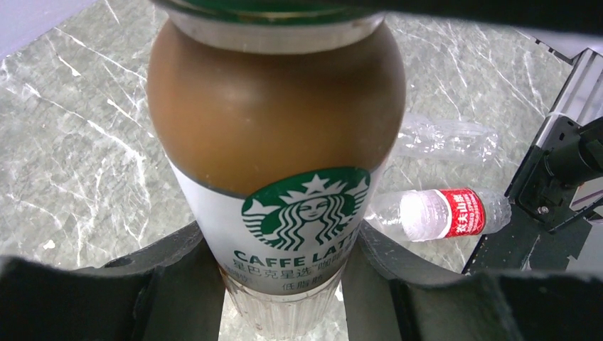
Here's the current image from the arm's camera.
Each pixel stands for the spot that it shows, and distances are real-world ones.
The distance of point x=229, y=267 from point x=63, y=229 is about 399 mm.
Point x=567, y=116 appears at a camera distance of 523 mm.
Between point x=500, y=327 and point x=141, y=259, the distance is 77 mm.
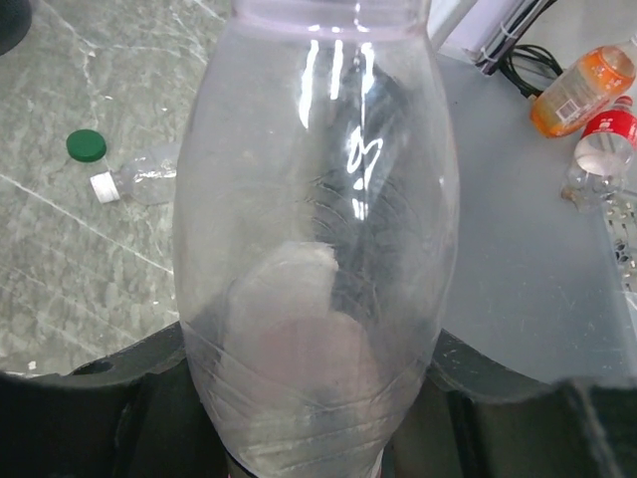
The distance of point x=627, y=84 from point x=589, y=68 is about 67 mm.
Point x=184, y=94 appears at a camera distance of 586 mm.
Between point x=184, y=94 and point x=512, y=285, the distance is 524 mm.
